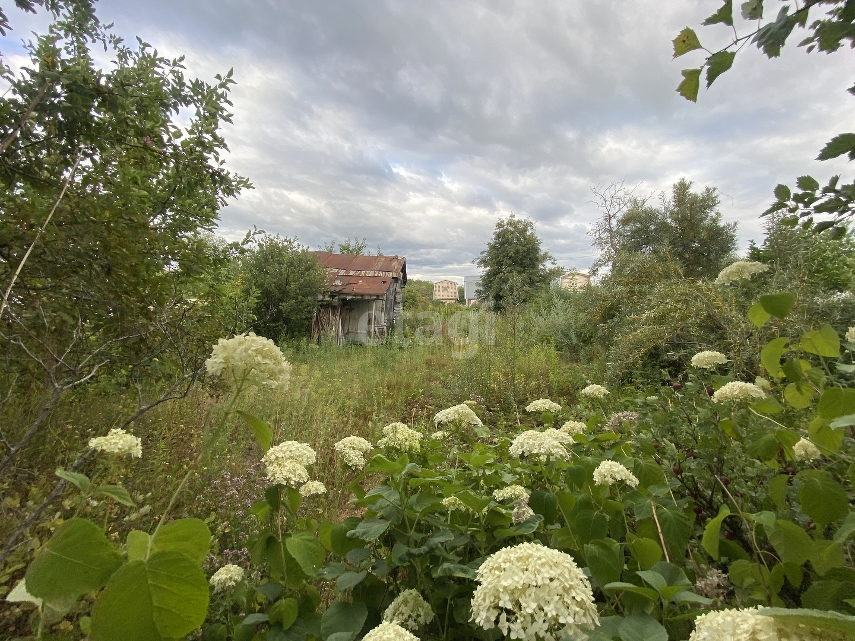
Actual length of the white hydrangea flower located at (250, 359), please. [cm] Answer in JSON.
Answer: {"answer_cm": 14.6}
Let's figure out how wide the green leaf located at (72, 562) is. [cm] Answer in JSON.
Answer: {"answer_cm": 10.4}
How far away does the green leaf located at (72, 562) sit from the point where this was shot in cm? Answer in JSON.
Answer: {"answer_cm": 68.5}
Estimate how far from the lens the white hydrangea flower located at (250, 359) is. [cm] Answer in JSON.
Answer: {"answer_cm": 80.6}
